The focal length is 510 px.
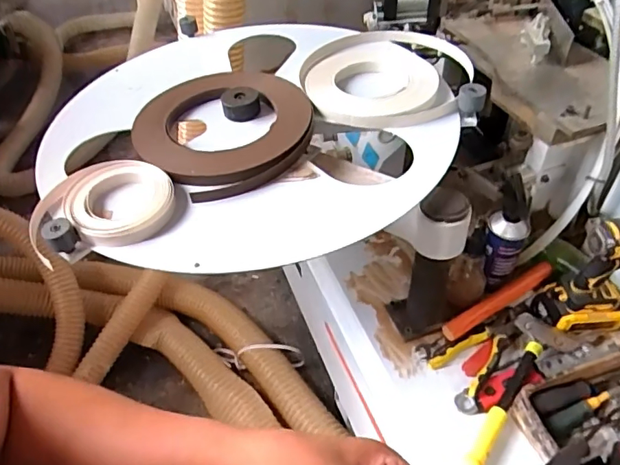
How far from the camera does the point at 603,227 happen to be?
0.83 meters

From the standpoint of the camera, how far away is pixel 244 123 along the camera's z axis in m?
0.90

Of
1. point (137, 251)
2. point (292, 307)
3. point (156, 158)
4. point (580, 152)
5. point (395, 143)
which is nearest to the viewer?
point (137, 251)

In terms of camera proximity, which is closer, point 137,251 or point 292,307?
point 137,251

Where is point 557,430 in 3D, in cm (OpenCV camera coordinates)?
(37.6, 30.2, 83.4)

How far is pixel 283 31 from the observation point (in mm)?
1134

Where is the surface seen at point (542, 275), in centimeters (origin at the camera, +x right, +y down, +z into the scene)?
(44.2, 7.9, 102.6)

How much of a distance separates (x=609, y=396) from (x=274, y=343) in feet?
3.23

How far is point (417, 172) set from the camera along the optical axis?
783 mm

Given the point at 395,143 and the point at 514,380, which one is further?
the point at 395,143

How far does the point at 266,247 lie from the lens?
68.2cm

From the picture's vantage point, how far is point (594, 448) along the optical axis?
83.4 cm

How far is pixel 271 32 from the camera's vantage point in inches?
44.76

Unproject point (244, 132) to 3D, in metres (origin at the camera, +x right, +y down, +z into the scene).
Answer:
(-0.120, -0.182, 0.903)

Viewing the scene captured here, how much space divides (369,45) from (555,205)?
1.729 feet

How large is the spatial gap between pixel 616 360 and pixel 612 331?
4.25 inches

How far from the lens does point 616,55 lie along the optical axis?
81.1cm

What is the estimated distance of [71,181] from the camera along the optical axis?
76.3cm

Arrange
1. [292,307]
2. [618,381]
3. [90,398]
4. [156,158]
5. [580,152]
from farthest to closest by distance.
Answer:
[292,307] → [580,152] → [618,381] → [156,158] → [90,398]

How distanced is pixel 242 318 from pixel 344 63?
103.6 centimetres

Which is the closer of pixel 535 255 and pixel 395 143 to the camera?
pixel 535 255

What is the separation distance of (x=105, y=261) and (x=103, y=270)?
3.5 centimetres

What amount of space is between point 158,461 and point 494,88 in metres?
1.03
